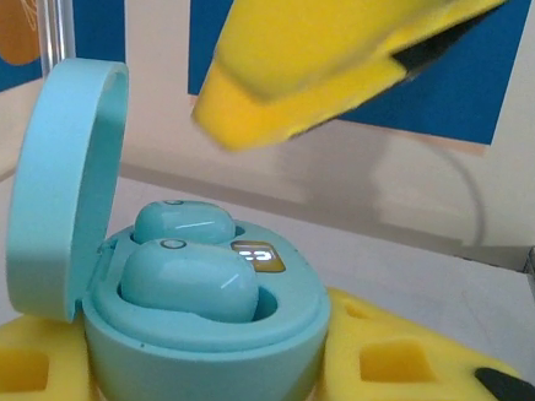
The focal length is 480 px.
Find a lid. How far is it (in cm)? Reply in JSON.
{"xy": [73, 141], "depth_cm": 5.9}
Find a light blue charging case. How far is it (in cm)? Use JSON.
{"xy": [184, 374], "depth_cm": 6.0}
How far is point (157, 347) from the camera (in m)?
0.062
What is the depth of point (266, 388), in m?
0.063
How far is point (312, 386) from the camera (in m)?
0.070
